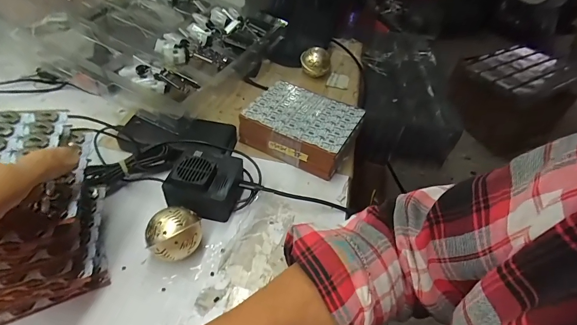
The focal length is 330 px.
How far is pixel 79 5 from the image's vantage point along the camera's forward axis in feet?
1.978

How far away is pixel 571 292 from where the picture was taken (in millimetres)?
170

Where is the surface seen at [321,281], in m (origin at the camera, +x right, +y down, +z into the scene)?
(0.028, 0.098, 0.268)

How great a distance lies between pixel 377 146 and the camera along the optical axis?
91.6 centimetres

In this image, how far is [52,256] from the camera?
0.285 metres

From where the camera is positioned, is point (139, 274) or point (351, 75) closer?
point (139, 274)

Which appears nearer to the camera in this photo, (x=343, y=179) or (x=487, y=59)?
(x=343, y=179)

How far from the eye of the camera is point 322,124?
17.78 inches

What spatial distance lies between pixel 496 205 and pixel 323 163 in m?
0.222

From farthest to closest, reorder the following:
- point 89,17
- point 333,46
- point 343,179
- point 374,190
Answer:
point 374,190
point 333,46
point 89,17
point 343,179

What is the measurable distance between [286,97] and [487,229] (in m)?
0.334

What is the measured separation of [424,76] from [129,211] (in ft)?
3.189

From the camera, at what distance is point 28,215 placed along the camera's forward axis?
10.20 inches

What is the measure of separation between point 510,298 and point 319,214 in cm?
23.6

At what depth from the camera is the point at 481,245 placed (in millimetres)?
235

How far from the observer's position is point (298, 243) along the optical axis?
29.6cm

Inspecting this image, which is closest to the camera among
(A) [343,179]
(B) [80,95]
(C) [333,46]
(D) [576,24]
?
(A) [343,179]

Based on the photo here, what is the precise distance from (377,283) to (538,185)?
14.9cm

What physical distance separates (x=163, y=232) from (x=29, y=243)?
0.103 m

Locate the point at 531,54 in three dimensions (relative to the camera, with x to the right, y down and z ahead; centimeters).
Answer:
(122.2, -54.3, 165.0)

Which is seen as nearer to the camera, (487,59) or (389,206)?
(389,206)

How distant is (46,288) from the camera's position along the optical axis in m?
0.284

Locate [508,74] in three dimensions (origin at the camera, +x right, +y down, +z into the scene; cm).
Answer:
(101.1, -40.1, 150.4)
